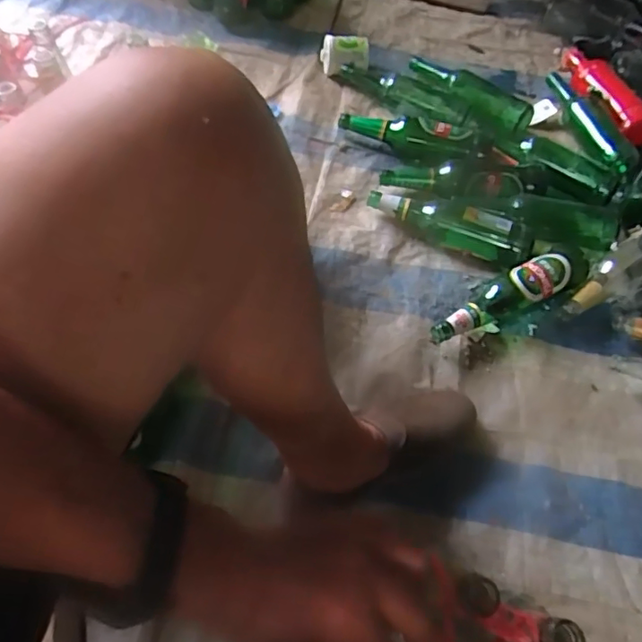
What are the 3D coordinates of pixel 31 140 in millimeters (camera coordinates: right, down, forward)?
(-139, -87, 273)

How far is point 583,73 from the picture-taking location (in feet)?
3.555

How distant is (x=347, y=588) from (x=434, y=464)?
378 mm

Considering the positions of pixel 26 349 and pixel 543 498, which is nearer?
pixel 26 349

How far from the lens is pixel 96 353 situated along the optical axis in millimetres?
295

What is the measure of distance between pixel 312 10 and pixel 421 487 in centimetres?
112.7

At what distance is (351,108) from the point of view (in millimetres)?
1072

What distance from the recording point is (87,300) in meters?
0.283

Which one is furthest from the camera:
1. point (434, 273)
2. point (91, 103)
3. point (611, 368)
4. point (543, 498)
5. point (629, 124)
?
point (629, 124)

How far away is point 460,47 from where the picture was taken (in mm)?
1213

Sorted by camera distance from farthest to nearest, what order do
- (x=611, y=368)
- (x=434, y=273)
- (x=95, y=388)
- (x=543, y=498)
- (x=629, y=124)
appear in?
1. (x=629, y=124)
2. (x=434, y=273)
3. (x=611, y=368)
4. (x=543, y=498)
5. (x=95, y=388)

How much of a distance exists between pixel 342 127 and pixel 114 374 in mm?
816

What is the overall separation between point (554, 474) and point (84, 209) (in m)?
0.640

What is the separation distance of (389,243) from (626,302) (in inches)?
14.58

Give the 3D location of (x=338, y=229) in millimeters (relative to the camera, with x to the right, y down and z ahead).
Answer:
(29, -150, 907)

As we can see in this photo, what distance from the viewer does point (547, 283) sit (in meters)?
0.783

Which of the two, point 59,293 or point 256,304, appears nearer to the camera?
point 59,293

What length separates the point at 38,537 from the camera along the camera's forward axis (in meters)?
0.269

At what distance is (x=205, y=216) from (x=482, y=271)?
0.648 meters

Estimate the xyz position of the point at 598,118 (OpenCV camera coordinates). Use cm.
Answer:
(52.2, -38.0, 101.7)

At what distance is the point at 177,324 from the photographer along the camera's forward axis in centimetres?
32.3

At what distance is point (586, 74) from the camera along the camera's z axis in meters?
1.079

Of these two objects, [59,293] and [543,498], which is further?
[543,498]
